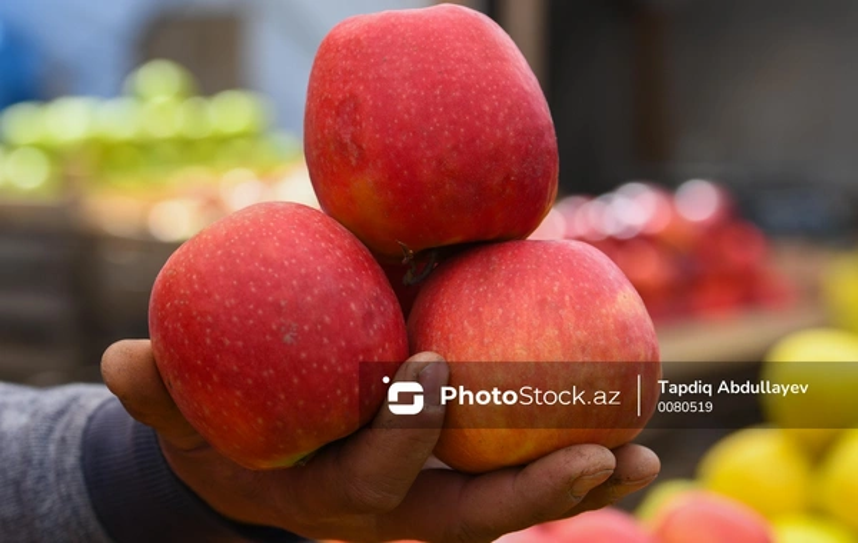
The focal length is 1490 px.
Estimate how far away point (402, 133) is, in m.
0.537
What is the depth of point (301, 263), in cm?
51.6
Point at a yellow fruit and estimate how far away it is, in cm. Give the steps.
Pixel: (760, 470)
Edges: (704, 455), (810, 486)
Apparent span = sqrt((810 - 704)^2 + (486 - 455)^2) = 110 px
Real span ≈ 6.2 cm
Depth = focal length * real span / apparent span = 1490 * 6.2 / 110 = 84.0 cm
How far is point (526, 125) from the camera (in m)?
0.549
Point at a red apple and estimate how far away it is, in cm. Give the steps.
Pixel: (275, 332)
Edges: (266, 203), (280, 466)
Apparent span = sqrt((280 - 266)^2 + (466 - 203)^2) = 263 px
Real span ≈ 9.1 cm
Depth = focal length * real span / apparent span = 1490 * 9.1 / 263 = 51.6 cm
